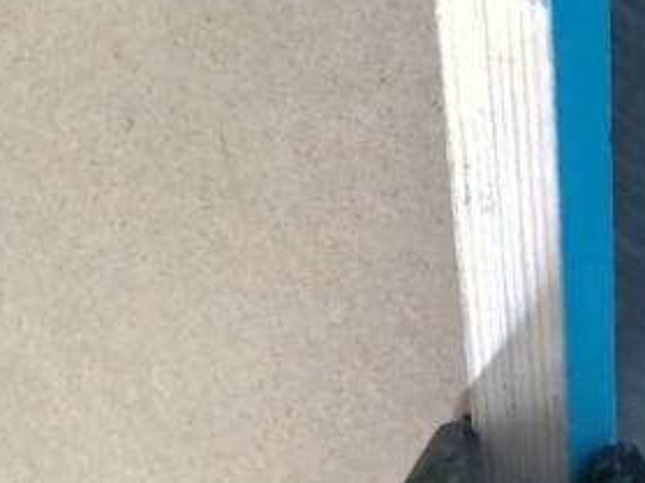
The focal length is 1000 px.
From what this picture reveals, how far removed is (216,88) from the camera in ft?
0.625

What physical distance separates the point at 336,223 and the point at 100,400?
7.8 centimetres

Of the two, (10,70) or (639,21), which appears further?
(10,70)

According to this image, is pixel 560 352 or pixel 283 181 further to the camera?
pixel 283 181

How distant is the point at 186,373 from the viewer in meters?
0.220

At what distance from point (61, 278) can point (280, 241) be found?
5.4 cm

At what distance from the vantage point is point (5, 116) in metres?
0.214

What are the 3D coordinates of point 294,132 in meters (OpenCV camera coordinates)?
(-0.004, -0.019, 0.186)

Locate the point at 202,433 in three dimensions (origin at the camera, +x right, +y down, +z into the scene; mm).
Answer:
(-25, 42, 225)

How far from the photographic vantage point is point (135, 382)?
8.97 inches

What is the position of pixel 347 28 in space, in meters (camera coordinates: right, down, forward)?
(0.005, -0.035, 0.174)

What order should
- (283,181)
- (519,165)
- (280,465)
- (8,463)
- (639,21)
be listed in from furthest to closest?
1. (8,463)
2. (280,465)
3. (283,181)
4. (639,21)
5. (519,165)

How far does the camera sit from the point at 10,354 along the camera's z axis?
0.241 metres

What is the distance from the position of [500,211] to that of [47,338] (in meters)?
0.136

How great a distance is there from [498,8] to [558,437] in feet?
0.182

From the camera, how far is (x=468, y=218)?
0.419 feet

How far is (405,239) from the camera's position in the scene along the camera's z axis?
184 millimetres

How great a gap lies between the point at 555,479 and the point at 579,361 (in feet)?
0.058

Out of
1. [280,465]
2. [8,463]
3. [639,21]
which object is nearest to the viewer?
[639,21]

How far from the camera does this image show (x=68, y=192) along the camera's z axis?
21.5cm

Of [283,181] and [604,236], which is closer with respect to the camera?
[604,236]

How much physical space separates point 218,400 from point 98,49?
0.239ft

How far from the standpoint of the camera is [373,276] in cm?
19.0
